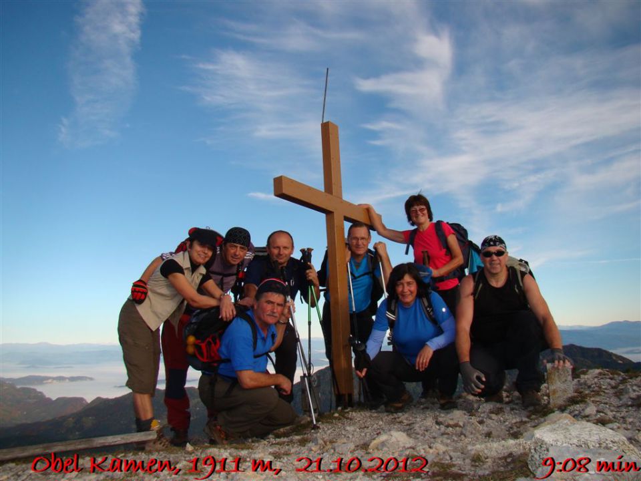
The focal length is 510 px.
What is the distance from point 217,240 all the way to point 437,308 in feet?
8.67

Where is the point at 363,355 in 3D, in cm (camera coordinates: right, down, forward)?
(52, 137, 607)

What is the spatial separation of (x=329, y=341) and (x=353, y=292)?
78cm

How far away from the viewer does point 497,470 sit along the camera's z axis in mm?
3551

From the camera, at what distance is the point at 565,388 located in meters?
5.30

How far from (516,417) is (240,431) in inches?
112

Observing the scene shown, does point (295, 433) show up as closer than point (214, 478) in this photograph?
No

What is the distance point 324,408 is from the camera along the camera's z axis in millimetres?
6590

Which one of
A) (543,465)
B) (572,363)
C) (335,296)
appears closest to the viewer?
(543,465)

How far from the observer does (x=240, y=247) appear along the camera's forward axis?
19.1ft

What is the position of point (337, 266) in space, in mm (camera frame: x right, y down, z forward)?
(230, 348, 6848)

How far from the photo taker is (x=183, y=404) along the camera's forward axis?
590cm

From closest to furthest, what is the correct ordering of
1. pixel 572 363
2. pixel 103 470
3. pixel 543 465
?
pixel 543 465 < pixel 103 470 < pixel 572 363

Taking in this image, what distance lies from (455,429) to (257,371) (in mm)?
2072

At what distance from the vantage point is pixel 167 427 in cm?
534

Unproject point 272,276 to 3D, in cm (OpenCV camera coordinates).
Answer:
(-59, 44, 624)

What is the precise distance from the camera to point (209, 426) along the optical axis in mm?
5332

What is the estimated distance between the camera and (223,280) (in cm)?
603

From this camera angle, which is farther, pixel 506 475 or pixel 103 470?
pixel 103 470

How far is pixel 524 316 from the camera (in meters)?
5.52

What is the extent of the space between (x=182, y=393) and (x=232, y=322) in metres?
1.39

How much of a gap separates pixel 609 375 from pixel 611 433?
362 centimetres

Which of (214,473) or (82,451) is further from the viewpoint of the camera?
(82,451)
